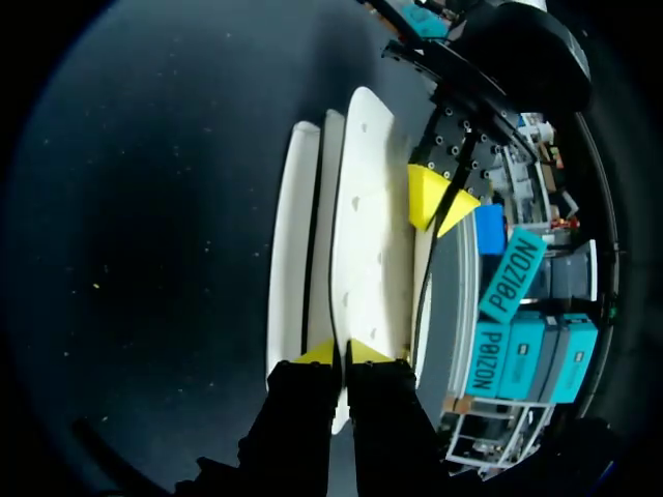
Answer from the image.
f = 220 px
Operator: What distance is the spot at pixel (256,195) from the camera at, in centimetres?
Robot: It's 12.0 centimetres away.
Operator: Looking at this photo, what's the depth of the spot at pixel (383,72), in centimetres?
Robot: The depth is 25.6 centimetres.
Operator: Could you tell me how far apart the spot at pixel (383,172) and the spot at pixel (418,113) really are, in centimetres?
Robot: About 33.2 centimetres, straight-line.
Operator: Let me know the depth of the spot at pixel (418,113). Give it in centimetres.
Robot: Roughly 33.8 centimetres from the viewpoint.
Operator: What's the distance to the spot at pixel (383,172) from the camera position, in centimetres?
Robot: 12.6 centimetres or so.
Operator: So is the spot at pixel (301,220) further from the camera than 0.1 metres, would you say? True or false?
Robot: True.
